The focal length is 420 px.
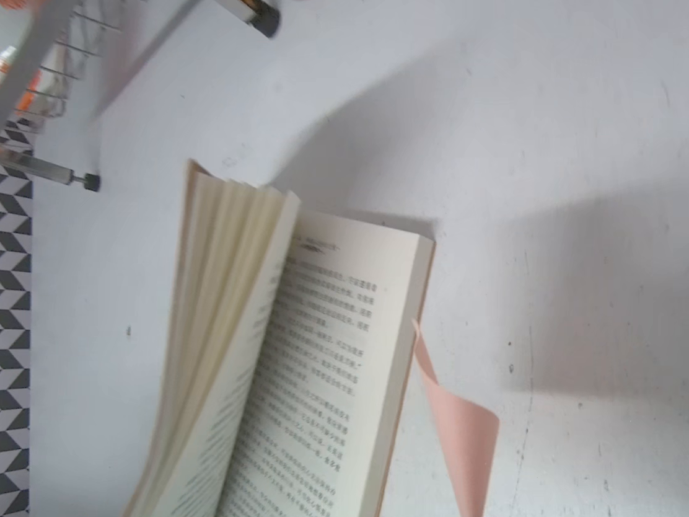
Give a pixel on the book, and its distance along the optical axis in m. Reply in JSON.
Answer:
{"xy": [310, 383], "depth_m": 0.218}

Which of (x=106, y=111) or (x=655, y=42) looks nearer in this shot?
(x=655, y=42)

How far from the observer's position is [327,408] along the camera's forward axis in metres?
0.207

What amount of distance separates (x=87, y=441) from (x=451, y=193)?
0.481 m

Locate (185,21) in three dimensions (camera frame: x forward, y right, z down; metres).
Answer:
(0.368, -0.115, -0.167)

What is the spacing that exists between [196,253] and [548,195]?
0.465 feet

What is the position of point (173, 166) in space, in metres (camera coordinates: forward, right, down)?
(0.366, -0.127, -0.064)

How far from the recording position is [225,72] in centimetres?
31.7

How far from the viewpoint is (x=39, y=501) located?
0.599 metres

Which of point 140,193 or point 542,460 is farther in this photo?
point 140,193

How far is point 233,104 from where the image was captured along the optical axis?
0.306m

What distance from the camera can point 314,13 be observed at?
0.255 metres

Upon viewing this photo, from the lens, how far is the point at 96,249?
477 mm

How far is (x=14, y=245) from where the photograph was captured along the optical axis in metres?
0.678

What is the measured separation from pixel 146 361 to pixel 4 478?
414 mm

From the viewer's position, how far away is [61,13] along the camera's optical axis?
29.9cm

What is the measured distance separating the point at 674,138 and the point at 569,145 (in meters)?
0.033

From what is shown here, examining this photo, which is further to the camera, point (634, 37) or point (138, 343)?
point (138, 343)
